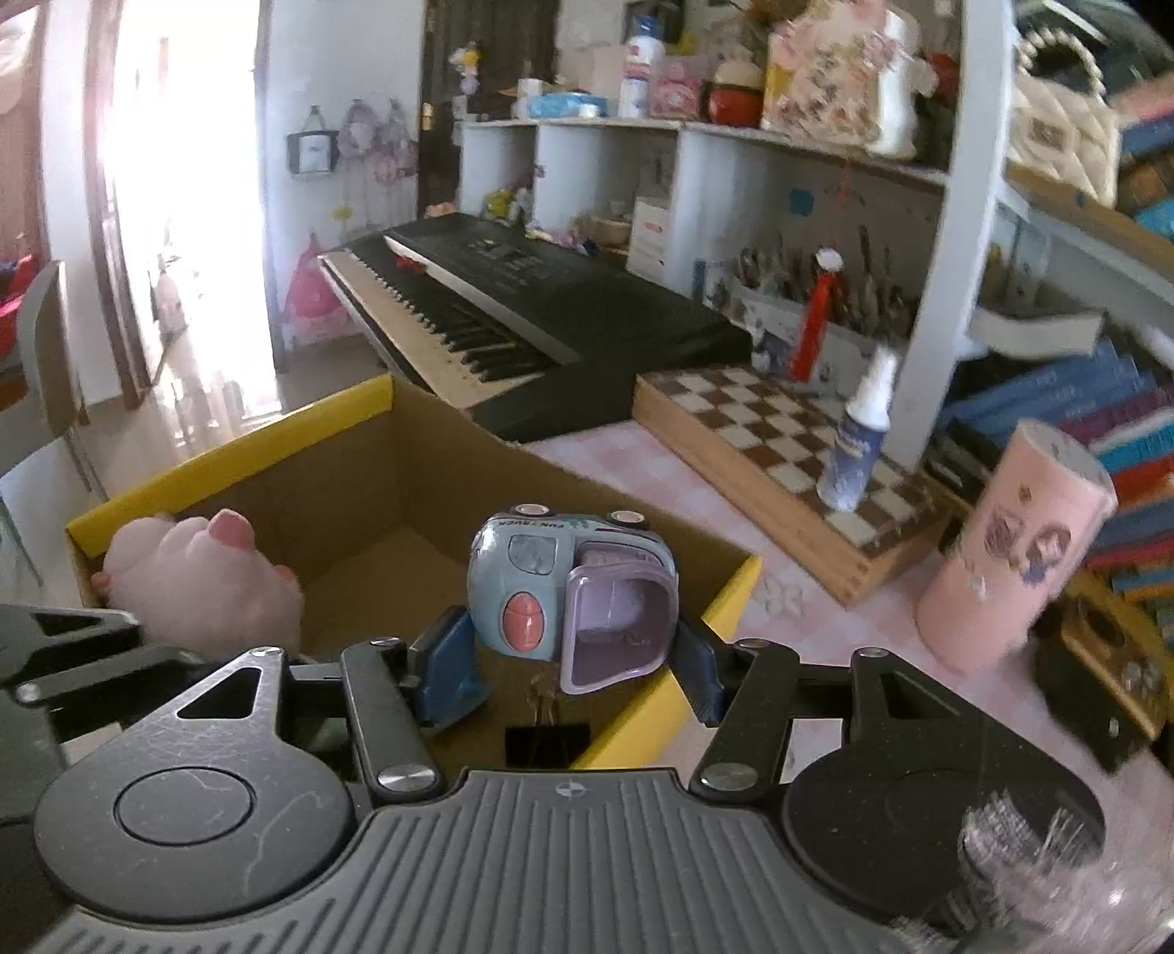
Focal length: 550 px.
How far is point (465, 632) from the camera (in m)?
0.120
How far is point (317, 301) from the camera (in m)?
2.176
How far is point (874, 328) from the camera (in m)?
0.571
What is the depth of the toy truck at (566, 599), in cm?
12.3
